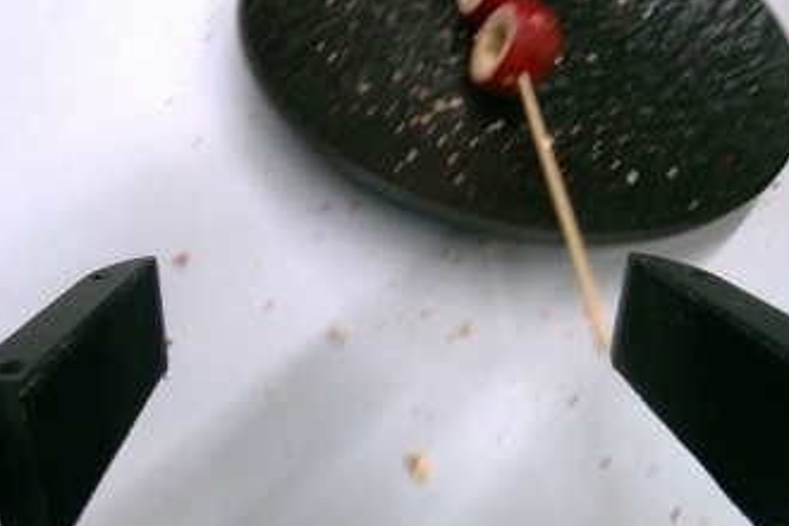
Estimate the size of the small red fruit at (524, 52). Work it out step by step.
Physical span ≈ 3.0 cm
Opposite edges: (479, 29), (552, 66)
Apparent span = √((552 - 479)² + (66 - 29)²) = 82 px
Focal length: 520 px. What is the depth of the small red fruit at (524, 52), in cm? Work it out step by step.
Depth = focal length × physical span / apparent span = 520 × 3.0 / 82 = 19.0 cm
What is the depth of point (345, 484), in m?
0.133
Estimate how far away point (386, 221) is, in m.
0.173
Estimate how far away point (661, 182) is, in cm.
16.5
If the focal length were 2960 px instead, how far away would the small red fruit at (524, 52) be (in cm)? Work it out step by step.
Depth = focal length × physical span / apparent span = 2960 × 3.0 / 82 = 108.3 cm
